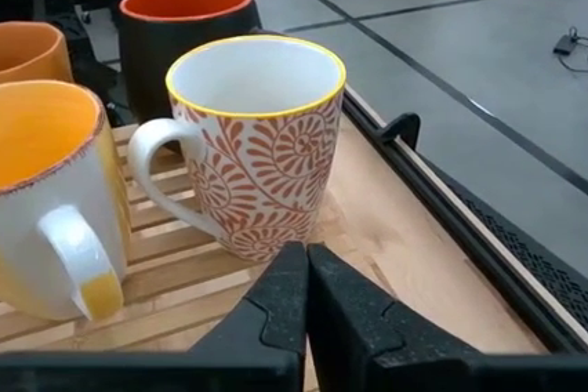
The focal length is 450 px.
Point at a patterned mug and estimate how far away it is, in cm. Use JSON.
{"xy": [256, 84], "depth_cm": 24.8}
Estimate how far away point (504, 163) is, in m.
1.966
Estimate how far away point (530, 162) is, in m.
1.968
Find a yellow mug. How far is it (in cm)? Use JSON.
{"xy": [2, 169], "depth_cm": 22.4}
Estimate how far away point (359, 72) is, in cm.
265.6
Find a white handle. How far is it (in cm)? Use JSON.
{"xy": [97, 294], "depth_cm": 16.9}
